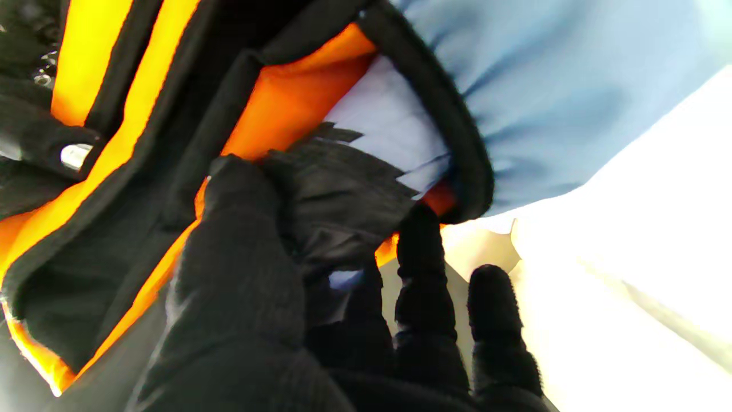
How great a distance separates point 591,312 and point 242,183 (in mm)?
607

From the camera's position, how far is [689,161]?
165 millimetres

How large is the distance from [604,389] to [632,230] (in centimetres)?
34.4

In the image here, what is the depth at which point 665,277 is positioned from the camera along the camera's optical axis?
262mm

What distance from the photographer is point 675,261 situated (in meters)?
0.237

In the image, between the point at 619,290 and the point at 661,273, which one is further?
the point at 619,290

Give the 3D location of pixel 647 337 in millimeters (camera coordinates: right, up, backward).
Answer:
(415, -171, -443)

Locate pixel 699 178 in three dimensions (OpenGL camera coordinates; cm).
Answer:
(18.6, 2.2, -16.7)

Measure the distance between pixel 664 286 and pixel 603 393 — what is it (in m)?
0.276

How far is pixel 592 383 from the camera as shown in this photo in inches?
18.22

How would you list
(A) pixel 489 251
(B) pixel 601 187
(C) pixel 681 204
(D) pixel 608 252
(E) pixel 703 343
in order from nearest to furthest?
1. (C) pixel 681 204
2. (B) pixel 601 187
3. (D) pixel 608 252
4. (E) pixel 703 343
5. (A) pixel 489 251

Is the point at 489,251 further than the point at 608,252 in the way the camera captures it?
Yes

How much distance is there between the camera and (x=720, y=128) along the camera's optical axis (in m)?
0.139

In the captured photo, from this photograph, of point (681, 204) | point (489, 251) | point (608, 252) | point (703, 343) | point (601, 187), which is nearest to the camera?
point (681, 204)

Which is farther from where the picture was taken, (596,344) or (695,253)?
(596,344)

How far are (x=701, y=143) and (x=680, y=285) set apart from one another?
0.552ft

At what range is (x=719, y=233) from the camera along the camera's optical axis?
18.5cm

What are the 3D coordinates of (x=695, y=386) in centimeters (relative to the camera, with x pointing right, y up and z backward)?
(43.8, -21.8, -39.6)

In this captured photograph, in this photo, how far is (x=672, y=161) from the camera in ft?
0.568

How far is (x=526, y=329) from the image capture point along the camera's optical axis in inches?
21.44

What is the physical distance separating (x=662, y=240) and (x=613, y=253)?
3.05 inches

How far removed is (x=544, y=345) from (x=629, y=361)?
111mm

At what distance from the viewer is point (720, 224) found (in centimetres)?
17.9
